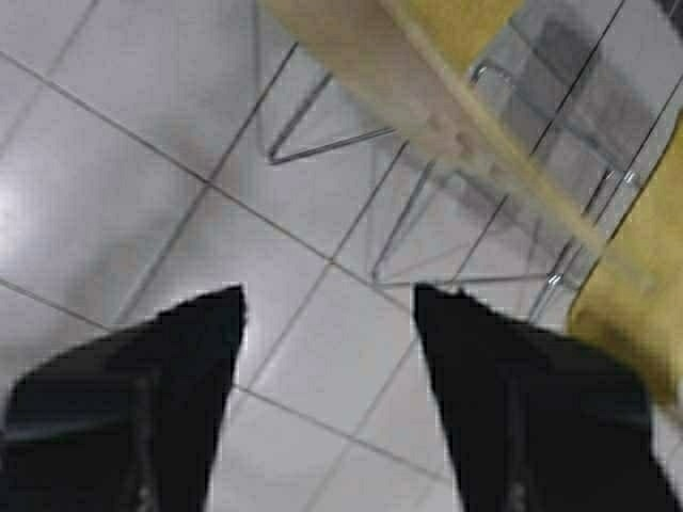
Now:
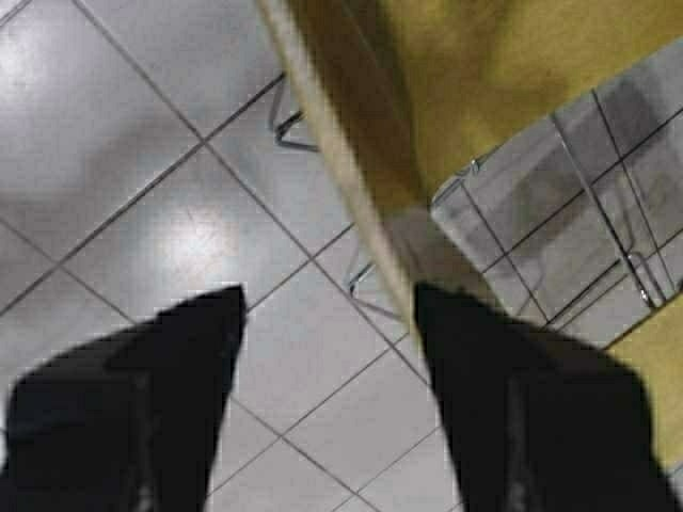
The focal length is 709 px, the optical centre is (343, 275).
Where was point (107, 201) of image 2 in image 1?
[141, 260]
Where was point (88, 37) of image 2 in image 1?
[88, 122]
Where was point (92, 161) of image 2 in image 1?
[119, 228]
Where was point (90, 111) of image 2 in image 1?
[106, 185]
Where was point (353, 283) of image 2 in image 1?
[376, 269]
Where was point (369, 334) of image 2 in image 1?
[402, 315]
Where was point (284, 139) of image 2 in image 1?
[276, 157]
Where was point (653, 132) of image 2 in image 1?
[586, 63]
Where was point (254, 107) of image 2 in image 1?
[243, 139]
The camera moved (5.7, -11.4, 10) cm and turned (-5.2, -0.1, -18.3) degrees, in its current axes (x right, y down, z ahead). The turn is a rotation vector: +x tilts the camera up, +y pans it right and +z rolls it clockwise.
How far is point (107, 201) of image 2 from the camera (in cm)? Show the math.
Same point in image 1: (141, 260)
Lens distortion: small
Corrected for the turn = (141, 260) rotated by (5.2, 0.1, 18.3) degrees = (166, 133)
Shift in y = 133 − 201 = -68 px
Pixels from centre = 133 − 275 = -142 px
Depth = (focal length × move down − pixels from centre × move ahead) / shift = (709 × (-11.4) − (-142) × 10) / (-68) = (-8082.6 − (-1420)) / (-68) = -6662.6 / (-68) = 98.0 cm
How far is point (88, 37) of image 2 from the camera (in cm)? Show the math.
Same point in image 1: (88, 122)
Lens distortion: small
Corrected for the turn = (88, 122) rotated by (5.2, 0.1, 18.3) degrees = (155, -21)
Shift in x = 155 − 88 = 67 px
Pixels from centre = 155 − 343 = -188 px
Depth = (focal length × move right − pixels from centre × move ahead) / shift = (709 × 5.7 − (-188) × 10) / 67 = (4041.3 − (-1880)) / 67 = 5921.3 / 67 = 88.4 cm
